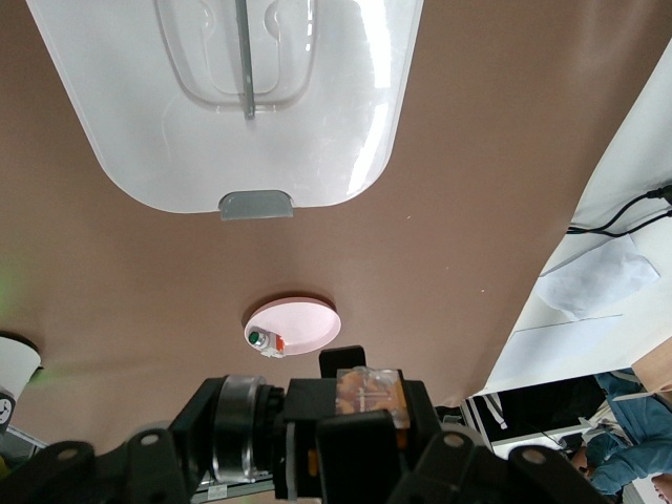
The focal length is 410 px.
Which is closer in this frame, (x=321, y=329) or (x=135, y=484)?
(x=135, y=484)

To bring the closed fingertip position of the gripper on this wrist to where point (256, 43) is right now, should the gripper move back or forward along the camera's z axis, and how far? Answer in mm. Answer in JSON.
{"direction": "forward", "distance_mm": 103}

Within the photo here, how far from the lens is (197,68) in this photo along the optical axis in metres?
0.273

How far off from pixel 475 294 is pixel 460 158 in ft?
1.199

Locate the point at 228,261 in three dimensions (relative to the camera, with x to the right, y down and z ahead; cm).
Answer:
(-17.4, 0.9, 63.9)

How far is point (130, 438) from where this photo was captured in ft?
0.369

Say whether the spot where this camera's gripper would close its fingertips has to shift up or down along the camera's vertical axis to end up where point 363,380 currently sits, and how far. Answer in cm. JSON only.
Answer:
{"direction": "up", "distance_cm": 1.8}

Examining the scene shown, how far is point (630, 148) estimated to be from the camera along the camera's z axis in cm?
60.4

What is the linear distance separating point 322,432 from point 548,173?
60.8 centimetres

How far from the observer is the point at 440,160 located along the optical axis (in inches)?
21.86

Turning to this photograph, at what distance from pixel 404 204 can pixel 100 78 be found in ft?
1.407

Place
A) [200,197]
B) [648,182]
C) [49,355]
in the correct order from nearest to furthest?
1. [200,197]
2. [648,182]
3. [49,355]

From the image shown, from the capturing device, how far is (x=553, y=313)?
96.1 cm

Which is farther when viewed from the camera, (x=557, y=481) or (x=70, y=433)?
(x=70, y=433)

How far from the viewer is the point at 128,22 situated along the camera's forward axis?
0.245m

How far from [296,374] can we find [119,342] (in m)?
0.394

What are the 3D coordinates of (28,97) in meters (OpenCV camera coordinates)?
(-0.314, -0.161, 0.408)

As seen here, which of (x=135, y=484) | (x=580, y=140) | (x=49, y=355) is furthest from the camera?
(x=49, y=355)

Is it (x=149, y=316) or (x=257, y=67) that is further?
(x=149, y=316)

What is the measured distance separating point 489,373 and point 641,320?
0.420m

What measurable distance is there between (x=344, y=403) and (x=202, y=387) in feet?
0.173

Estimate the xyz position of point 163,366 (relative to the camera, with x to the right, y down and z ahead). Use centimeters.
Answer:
(-36.9, 23.2, 84.8)

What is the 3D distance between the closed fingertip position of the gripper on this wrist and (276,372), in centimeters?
81.7

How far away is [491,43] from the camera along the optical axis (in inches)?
17.54

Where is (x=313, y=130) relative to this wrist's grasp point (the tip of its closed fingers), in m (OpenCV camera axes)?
(-0.010, -0.161, 0.155)

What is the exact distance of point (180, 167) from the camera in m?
0.322

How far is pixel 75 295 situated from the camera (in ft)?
2.098
